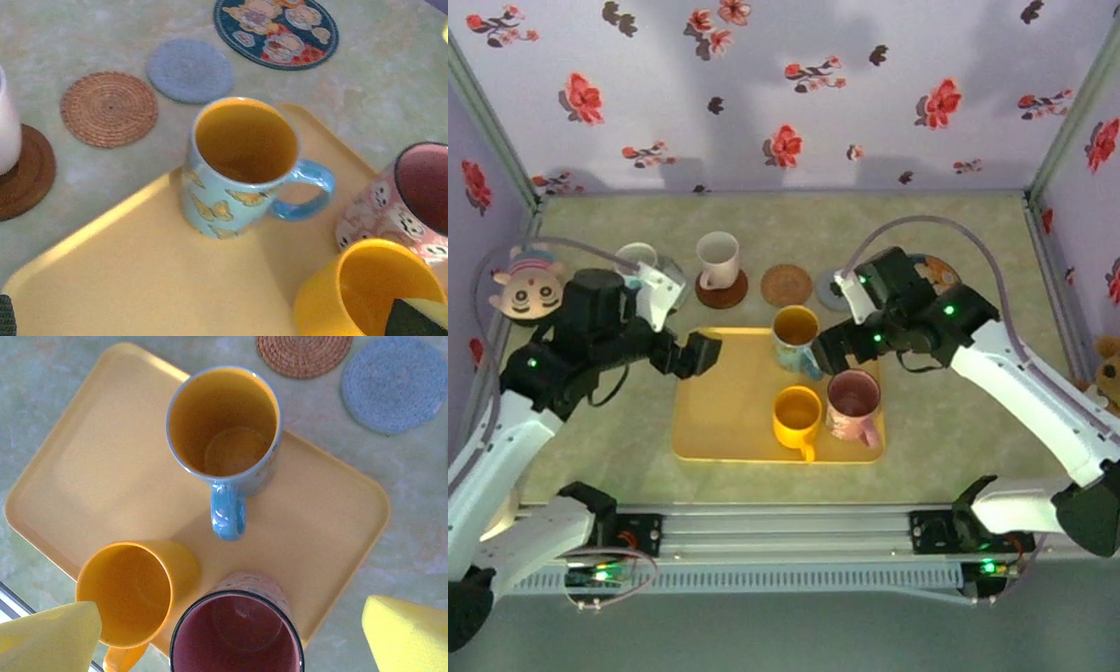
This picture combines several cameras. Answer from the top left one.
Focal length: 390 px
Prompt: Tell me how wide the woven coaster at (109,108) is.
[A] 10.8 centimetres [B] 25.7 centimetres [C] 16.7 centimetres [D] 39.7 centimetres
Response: A

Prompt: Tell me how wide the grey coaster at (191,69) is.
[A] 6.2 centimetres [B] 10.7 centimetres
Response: B

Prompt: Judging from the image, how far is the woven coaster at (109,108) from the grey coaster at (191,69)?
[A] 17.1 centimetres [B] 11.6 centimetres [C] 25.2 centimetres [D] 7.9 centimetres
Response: B

